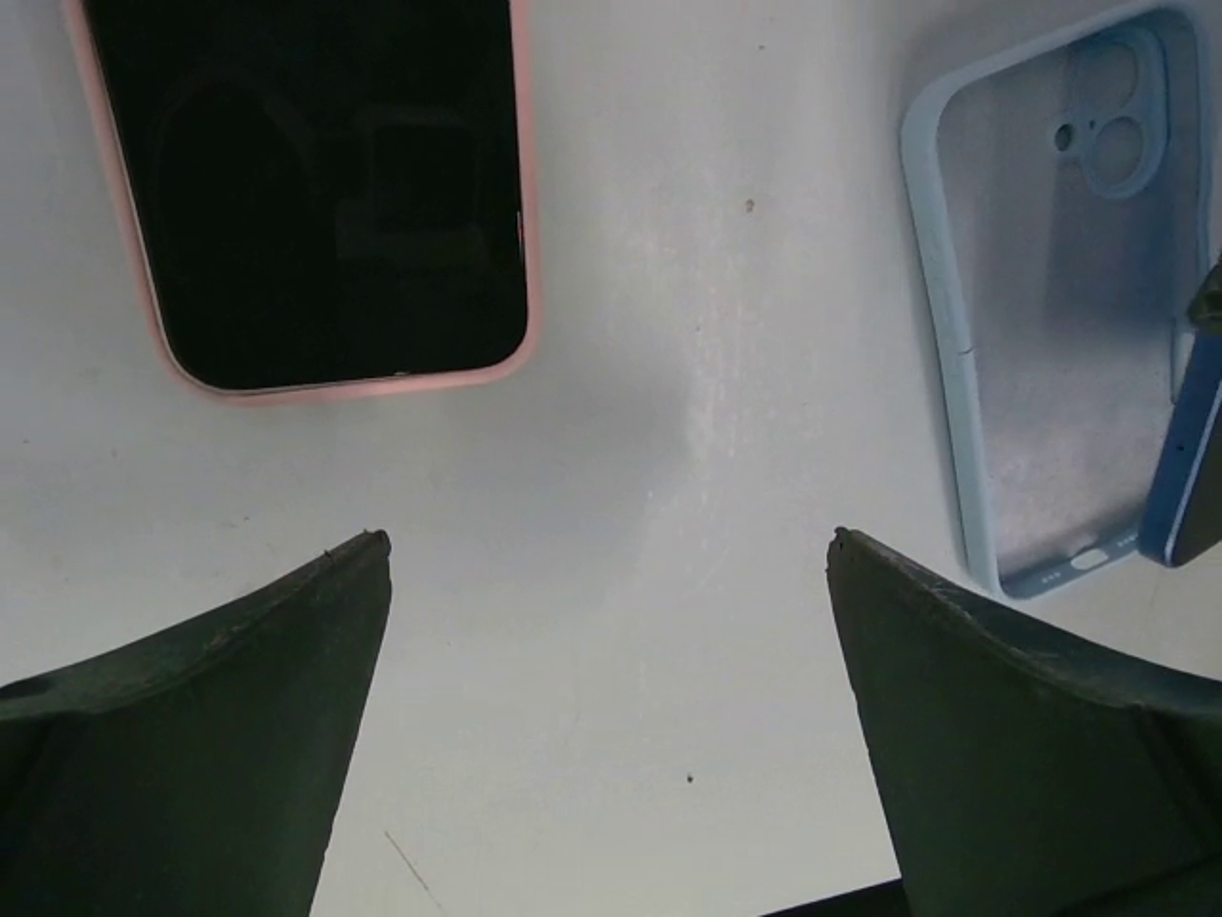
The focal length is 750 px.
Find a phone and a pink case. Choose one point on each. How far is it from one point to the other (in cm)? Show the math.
Phone: pixel (319, 161), depth ≈ 13.6 cm
Pink case: pixel (100, 85), depth ≈ 12.4 cm
Gap in the image plane ≈ 3.3 cm
Depth gap = 13.6 − 12.4 = 1.2 cm
Distance = √(gap in the image plane² + depth gap²) = √(3.3² + 1.2²) = 3.5 cm
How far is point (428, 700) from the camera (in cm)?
19.4
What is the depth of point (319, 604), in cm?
11.3
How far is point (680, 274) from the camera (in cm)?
17.2
